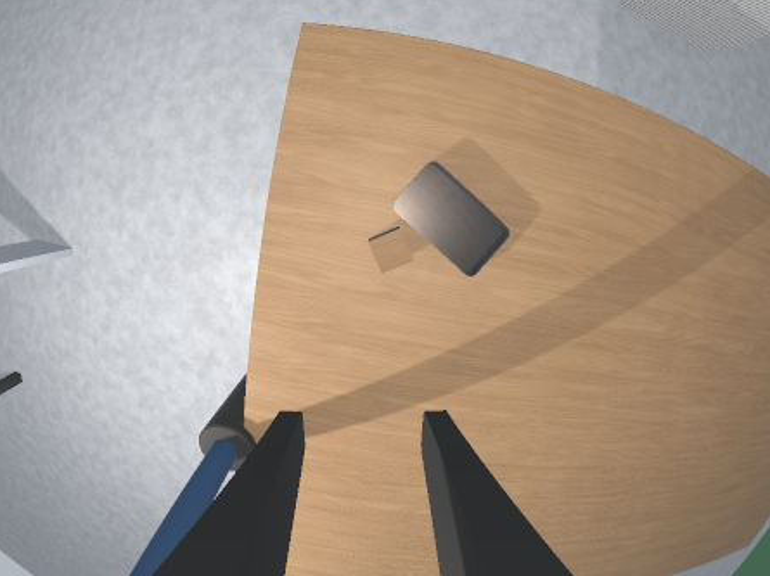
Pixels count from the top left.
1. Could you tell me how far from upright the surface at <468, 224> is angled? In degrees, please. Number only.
90
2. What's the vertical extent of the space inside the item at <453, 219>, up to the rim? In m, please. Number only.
0.024
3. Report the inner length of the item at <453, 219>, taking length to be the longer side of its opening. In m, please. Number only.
0.124
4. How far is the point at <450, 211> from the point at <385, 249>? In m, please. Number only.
0.096
